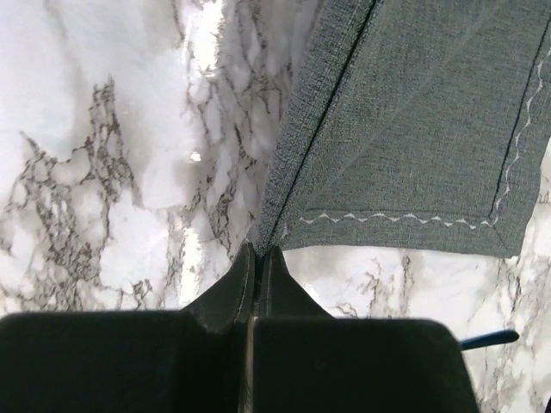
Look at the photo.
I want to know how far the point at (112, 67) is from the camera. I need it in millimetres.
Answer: That's 187 mm.
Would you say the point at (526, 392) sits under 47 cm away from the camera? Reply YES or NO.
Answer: YES.
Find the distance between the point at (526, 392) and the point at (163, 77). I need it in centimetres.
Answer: Roughly 38.5 cm.
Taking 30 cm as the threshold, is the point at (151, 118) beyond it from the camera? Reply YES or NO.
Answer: NO.
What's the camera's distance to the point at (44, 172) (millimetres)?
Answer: About 193 mm.
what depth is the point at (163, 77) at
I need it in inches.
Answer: Estimated at 7.6 in.
